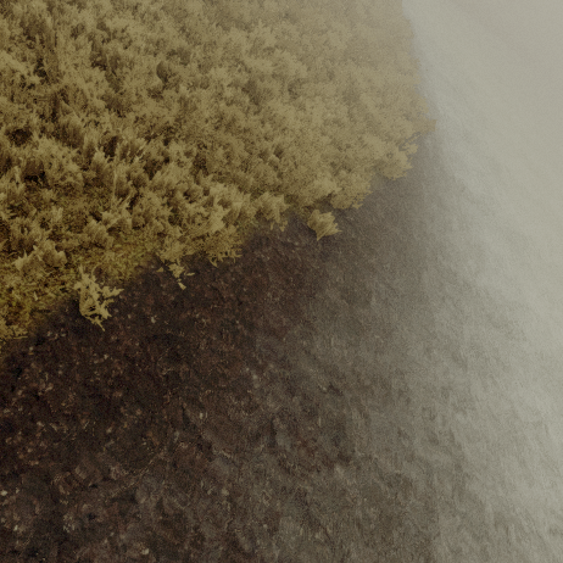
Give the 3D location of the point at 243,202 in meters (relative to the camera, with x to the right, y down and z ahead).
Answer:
(-0.60, -1.20, 5.86)

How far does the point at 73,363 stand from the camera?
355cm

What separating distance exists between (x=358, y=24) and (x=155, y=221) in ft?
40.0

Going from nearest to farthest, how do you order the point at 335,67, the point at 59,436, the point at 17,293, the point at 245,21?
the point at 59,436, the point at 17,293, the point at 245,21, the point at 335,67

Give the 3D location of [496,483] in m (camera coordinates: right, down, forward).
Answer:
(3.46, 3.26, 6.69)

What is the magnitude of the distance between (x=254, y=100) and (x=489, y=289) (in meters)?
7.46

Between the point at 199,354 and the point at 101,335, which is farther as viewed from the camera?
the point at 199,354

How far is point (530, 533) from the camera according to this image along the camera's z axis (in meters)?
6.63

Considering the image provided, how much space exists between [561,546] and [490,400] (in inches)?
94.3

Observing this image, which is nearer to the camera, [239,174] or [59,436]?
[59,436]

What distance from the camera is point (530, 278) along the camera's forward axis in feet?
42.1

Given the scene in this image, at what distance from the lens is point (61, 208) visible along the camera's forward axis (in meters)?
3.97

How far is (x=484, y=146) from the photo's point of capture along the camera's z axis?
58.9 ft

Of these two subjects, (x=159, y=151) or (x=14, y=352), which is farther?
(x=159, y=151)

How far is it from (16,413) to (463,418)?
6.66 meters

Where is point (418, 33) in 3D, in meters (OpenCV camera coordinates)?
(7.54, -13.83, 21.82)

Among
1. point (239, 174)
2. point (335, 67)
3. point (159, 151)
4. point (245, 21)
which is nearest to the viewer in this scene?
point (159, 151)

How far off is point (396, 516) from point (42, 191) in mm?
5715

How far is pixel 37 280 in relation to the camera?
366cm

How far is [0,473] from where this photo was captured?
9.52 ft

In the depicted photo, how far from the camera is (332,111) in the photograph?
869cm

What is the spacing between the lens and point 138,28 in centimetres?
556

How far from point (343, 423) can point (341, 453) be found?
0.38 meters
